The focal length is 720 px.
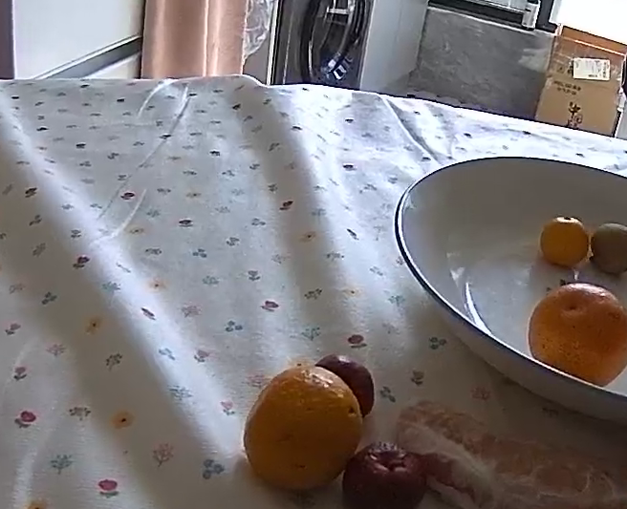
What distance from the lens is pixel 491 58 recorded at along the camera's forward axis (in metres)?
2.74

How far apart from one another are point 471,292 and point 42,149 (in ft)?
0.92

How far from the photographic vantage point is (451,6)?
2785mm

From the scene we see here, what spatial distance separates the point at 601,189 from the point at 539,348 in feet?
0.51

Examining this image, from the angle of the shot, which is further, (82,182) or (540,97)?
(540,97)

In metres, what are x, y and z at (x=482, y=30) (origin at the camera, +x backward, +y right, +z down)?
(-2.710, 0.643, -0.917)

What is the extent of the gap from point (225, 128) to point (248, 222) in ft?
0.44

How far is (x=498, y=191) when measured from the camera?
0.37 metres

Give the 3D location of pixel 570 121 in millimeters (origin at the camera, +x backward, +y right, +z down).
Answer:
(-2398, 895, -494)

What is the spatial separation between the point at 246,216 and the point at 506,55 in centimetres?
258.7

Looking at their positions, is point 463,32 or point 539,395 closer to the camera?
point 539,395

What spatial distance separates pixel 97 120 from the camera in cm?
47.4

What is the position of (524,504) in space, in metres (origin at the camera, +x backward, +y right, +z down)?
(-0.205, 0.065, 0.078)

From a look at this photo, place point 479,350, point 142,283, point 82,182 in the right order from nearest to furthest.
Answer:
point 479,350 → point 142,283 → point 82,182

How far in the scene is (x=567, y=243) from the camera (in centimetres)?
34.4

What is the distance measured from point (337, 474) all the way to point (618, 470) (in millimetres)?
99

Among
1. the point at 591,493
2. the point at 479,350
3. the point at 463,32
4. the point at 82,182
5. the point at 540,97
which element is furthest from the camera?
the point at 463,32

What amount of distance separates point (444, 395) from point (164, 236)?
6.39 inches

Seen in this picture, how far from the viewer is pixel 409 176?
0.43 m

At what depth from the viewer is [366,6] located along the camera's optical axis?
2099 mm

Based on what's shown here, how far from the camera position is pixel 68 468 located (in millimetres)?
222

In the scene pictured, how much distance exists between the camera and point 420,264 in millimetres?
293

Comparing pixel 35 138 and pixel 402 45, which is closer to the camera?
pixel 35 138
